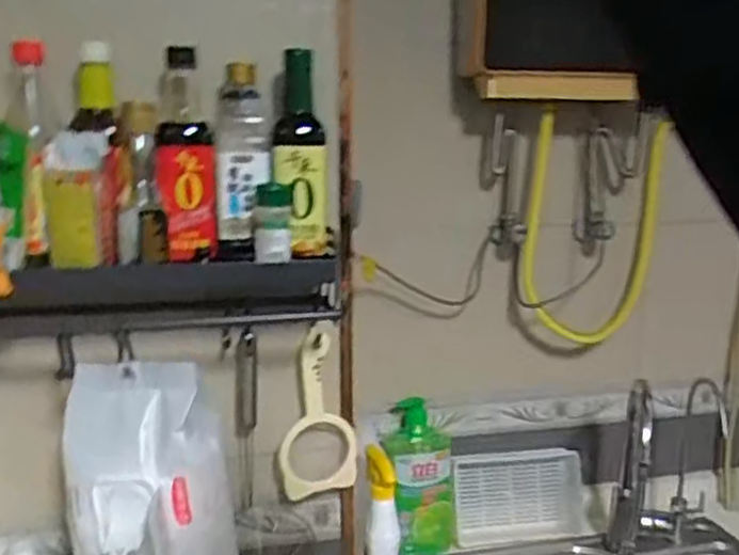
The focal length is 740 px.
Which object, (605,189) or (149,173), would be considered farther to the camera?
(605,189)

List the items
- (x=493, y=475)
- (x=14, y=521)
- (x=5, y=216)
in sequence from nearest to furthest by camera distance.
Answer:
(x=5, y=216) → (x=14, y=521) → (x=493, y=475)

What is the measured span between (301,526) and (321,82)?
0.541 meters

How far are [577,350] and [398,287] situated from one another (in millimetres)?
361

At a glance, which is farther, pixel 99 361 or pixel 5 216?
pixel 99 361

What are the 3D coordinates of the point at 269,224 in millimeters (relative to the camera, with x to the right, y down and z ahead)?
(-101, -53, 750)

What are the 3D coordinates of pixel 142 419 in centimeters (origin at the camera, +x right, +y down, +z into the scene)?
(-22.2, 13.9, 72.8)

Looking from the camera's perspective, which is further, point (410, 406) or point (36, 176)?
point (410, 406)

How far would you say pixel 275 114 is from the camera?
77.4cm

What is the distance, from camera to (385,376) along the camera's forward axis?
4.336ft

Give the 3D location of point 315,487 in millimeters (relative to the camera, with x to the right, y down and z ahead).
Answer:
(-66, 255, 906)

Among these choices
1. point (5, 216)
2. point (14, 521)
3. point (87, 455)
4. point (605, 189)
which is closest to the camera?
point (5, 216)

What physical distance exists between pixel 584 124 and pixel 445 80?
0.261m

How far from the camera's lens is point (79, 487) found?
740mm

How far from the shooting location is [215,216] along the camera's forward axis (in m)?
0.757

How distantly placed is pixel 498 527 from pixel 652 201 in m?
0.604

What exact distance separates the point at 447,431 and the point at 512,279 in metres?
0.286

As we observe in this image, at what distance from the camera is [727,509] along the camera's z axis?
130.0 cm

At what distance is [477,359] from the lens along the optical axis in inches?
51.29

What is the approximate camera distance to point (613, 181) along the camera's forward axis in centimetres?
113.5

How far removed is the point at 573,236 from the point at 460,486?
17.96 inches

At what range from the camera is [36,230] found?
70.3 cm

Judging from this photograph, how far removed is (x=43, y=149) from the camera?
69.0cm
